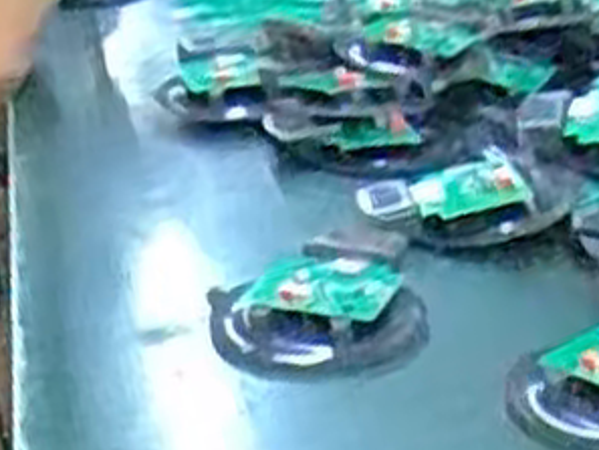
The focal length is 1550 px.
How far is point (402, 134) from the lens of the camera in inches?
33.76

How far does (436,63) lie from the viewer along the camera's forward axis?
913 millimetres

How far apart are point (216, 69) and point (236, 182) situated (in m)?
0.12

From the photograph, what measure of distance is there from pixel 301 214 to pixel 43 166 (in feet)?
0.57

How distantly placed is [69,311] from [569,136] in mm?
274

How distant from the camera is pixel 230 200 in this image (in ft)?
2.64

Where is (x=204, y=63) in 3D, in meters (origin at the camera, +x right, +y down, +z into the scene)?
(-0.058, -0.098, 0.954)

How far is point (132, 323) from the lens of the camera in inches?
26.53

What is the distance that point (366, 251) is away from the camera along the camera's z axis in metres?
0.71

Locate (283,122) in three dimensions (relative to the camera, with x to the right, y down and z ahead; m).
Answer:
(-0.009, -0.056, 0.857)

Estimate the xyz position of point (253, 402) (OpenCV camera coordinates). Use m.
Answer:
(-0.019, 0.071, 0.622)

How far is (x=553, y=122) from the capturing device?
810 millimetres

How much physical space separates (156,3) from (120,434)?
0.64 m

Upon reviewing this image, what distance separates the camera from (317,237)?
0.72 meters

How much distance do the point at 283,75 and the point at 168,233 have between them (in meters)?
0.18

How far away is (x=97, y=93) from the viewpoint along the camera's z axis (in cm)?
116.8

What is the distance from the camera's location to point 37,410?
24.13 inches

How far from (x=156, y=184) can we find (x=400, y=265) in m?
0.19
